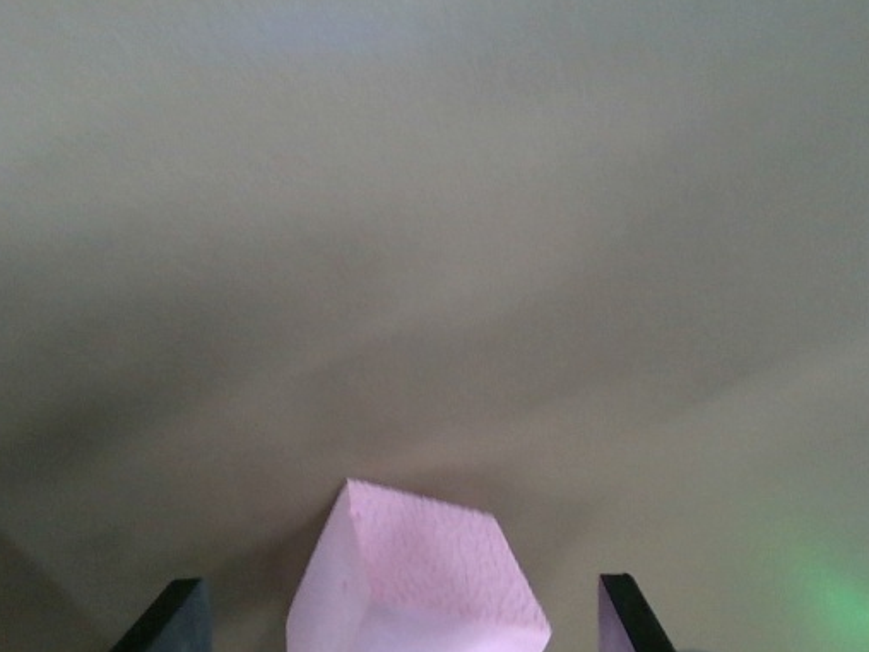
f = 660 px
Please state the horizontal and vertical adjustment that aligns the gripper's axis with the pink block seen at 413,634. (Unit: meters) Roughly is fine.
0.00 metres right, 0.02 metres down
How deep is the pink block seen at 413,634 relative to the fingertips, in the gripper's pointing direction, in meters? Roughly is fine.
0.01 metres
